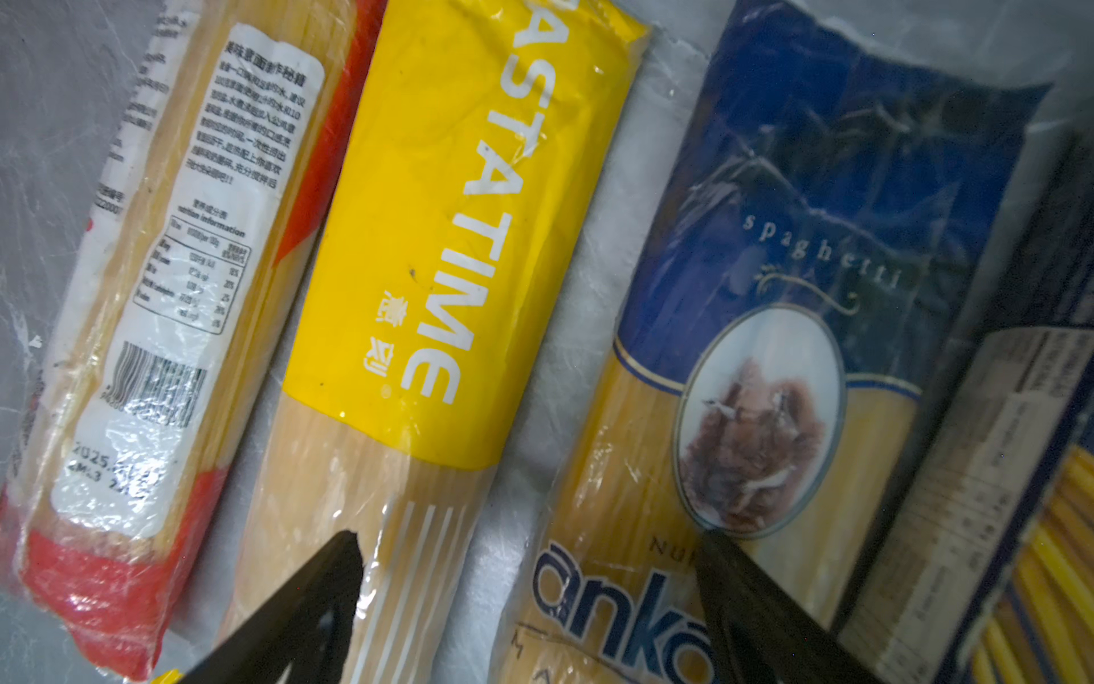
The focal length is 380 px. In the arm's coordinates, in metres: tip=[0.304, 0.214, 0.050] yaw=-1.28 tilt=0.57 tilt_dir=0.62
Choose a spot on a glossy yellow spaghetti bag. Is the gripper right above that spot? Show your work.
Glossy yellow spaghetti bag: at (499, 81)
Where the gripper would land: (541, 523)
Offset right in the picture ~ -0.011 m
Offset up in the picture ~ 0.119 m
Picture right, in the arm's axes = (cos(yaw), sin(yaw)) = (cos(-1.28), sin(-1.28)) = (0.287, -0.958)
Picture up, in the arm's axes = (-sin(yaw), cos(yaw)) = (0.958, 0.287)
Move = offset right * picture right + offset up * picture up = -0.011 * (0.287, -0.958) + 0.119 * (0.958, 0.287) = (0.111, 0.045) m
Target = tip + move = (0.304, 0.214) + (0.111, 0.045) = (0.415, 0.259) m
Length of the move = sqrt(0.111**2 + 0.045**2) = 0.120 m
Lined up (within 0.02 m)? 0.120 >= 0.02, so no
